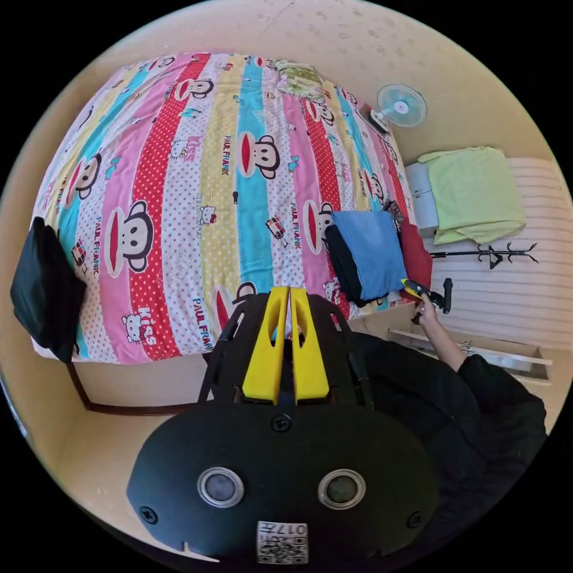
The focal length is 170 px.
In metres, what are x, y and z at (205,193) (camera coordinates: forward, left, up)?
(0.428, 0.264, 0.309)

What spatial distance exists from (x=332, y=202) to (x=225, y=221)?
45.3 cm

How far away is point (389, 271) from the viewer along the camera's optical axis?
61.2cm

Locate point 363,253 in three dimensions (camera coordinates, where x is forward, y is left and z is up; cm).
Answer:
(58.4, -27.6, 14.8)

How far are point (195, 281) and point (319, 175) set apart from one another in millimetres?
641

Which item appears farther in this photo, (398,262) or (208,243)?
(398,262)

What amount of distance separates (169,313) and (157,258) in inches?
6.27

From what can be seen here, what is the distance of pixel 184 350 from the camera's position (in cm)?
43.2

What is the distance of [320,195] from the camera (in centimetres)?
62.3

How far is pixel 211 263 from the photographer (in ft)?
1.511

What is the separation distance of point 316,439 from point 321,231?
669mm

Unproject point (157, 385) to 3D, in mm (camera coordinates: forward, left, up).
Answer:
(913, 1012, -708)

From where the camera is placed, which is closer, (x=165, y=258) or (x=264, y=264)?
(x=165, y=258)

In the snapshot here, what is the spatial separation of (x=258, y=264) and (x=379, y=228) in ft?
1.694

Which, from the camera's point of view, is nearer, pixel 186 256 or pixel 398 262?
pixel 186 256

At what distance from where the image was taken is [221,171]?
0.443 metres

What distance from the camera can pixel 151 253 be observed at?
0.375 metres

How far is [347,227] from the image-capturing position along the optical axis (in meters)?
0.582

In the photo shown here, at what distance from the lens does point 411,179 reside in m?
1.497

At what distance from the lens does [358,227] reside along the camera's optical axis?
23.30 inches

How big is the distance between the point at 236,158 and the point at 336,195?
0.445 m
